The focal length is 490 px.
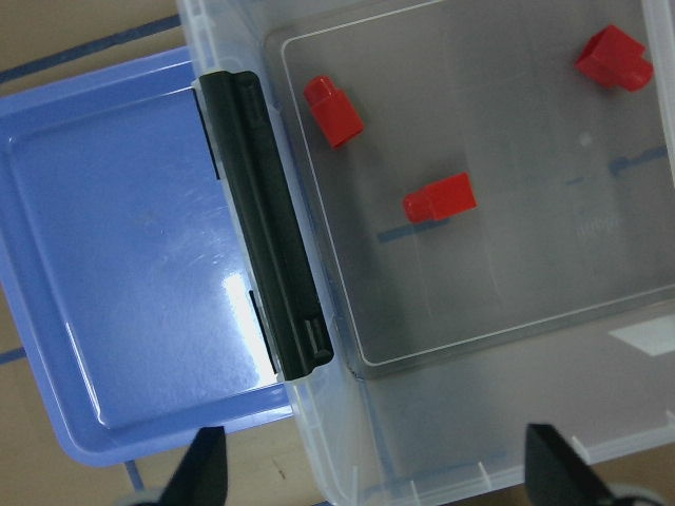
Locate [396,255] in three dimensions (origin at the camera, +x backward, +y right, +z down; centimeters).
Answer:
(-45.2, 5.0, 0.3)

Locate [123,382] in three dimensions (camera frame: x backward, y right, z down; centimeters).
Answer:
(-46.2, -20.7, 12.3)

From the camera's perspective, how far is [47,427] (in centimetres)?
46.6

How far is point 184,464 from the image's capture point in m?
0.12

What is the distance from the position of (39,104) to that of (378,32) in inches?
11.60

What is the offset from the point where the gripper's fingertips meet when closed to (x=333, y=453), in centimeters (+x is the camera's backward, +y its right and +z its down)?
(-13.8, -1.7, 6.5)

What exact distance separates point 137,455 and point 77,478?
80mm

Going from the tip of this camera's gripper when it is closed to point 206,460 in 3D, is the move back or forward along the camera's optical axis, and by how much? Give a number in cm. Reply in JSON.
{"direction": "back", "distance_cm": 3.7}

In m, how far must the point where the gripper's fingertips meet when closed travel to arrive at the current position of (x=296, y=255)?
0.14

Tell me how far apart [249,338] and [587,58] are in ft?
1.28

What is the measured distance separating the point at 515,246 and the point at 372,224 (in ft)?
0.44

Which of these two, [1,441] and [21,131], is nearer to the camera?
[21,131]

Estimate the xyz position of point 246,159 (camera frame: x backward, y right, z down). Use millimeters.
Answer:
(-273, -54, -52)

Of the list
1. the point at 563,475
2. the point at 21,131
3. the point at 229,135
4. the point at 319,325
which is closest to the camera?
the point at 563,475

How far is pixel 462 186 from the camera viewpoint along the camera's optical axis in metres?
0.41

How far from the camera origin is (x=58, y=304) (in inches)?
17.76

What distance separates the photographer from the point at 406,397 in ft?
1.53

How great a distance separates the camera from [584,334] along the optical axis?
1.519ft

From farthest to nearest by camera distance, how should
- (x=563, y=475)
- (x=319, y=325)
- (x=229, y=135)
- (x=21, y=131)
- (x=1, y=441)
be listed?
(x=1, y=441)
(x=21, y=131)
(x=319, y=325)
(x=229, y=135)
(x=563, y=475)

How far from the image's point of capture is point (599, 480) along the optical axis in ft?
0.37

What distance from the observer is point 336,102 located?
1.322ft

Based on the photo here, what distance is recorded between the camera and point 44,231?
444 millimetres

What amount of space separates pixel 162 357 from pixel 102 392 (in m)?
0.07

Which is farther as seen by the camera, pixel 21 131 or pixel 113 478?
pixel 113 478

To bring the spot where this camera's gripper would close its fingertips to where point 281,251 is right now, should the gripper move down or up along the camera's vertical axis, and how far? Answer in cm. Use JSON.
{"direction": "up", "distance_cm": 5.9}

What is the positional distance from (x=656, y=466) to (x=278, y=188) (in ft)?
1.55

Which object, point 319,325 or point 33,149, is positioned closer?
point 319,325
